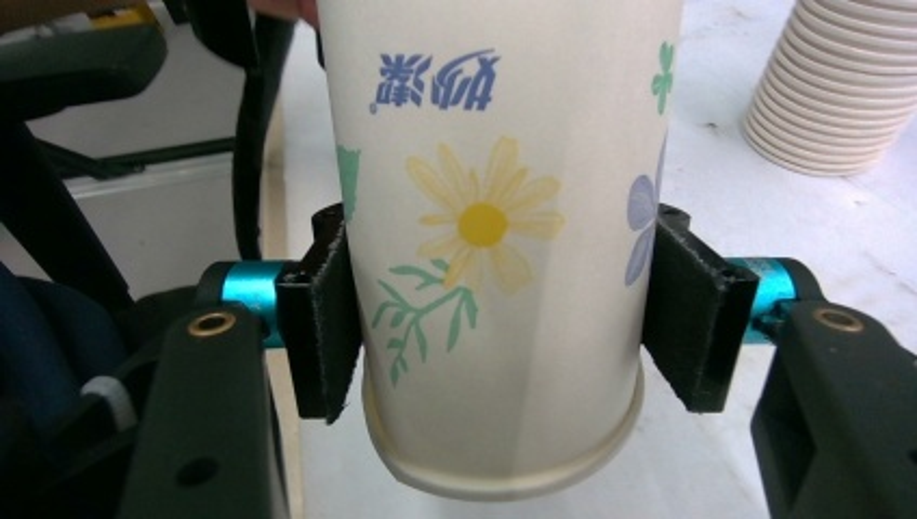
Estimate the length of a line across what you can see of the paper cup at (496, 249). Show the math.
Actual span ≈ 5.3 cm
Endpoints: (351, 249), (649, 249)
Apparent span = 649 − 351 = 298 px
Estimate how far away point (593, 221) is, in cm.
7.4
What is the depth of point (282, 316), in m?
0.079
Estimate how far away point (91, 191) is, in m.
1.313
